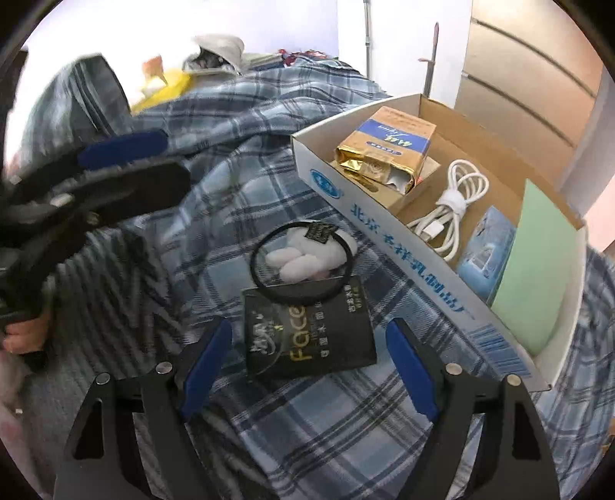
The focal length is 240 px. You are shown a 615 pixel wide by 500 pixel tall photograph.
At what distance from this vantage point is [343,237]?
0.442 ft

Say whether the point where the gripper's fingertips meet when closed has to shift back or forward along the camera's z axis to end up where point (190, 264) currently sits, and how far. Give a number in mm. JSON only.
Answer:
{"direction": "forward", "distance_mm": 19}

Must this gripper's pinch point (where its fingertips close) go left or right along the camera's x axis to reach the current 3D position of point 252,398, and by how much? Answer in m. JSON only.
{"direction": "left", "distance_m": 0.031}

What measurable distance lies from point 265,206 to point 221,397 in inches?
5.34

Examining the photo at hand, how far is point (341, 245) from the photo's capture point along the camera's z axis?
5.05 inches

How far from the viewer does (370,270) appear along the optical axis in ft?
0.480

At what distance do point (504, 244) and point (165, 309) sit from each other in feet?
0.723

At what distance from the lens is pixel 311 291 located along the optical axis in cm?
11.8

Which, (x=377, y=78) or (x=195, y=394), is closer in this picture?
(x=195, y=394)

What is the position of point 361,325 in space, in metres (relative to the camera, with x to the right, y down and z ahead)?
(0.027, 0.034, 0.111)

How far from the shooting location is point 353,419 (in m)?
0.103

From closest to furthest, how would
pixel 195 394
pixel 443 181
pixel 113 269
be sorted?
pixel 195 394 < pixel 113 269 < pixel 443 181

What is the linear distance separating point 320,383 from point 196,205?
0.151 meters

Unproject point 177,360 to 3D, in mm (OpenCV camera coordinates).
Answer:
(-47, 38, 71)

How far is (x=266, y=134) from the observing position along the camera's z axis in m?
0.203

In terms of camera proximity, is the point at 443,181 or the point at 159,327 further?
the point at 443,181

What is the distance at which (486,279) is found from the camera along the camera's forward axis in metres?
0.109

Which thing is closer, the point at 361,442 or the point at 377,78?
the point at 361,442

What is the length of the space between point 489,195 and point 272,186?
0.663ft

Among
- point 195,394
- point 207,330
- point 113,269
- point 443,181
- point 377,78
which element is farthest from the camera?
point 377,78

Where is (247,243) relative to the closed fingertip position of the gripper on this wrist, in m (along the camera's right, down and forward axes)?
(-0.042, -0.046, 0.032)

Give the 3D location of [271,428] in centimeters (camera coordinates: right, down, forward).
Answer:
(-1.9, 9.2, 10.2)

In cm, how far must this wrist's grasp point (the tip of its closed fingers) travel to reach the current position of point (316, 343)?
2.1

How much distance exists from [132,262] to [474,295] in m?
0.207

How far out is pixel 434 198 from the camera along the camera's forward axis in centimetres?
17.1

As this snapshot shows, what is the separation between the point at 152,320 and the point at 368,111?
0.768 feet

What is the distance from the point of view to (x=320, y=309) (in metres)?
0.114
